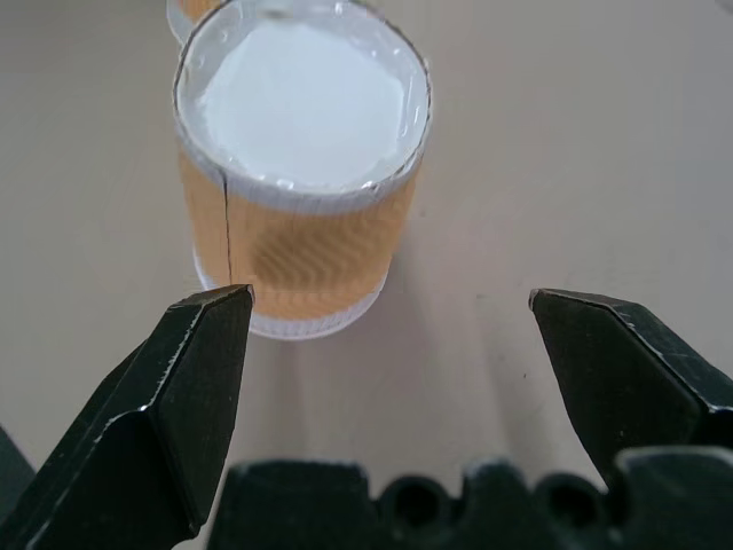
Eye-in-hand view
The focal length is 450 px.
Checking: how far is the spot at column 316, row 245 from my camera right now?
11.1 centimetres
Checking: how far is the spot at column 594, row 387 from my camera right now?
7.9 centimetres
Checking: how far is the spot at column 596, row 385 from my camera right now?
7.9 centimetres
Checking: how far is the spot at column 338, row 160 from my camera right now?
9.9 centimetres
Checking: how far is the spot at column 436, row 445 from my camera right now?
14.9 centimetres
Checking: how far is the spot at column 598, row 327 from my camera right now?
7.8 centimetres
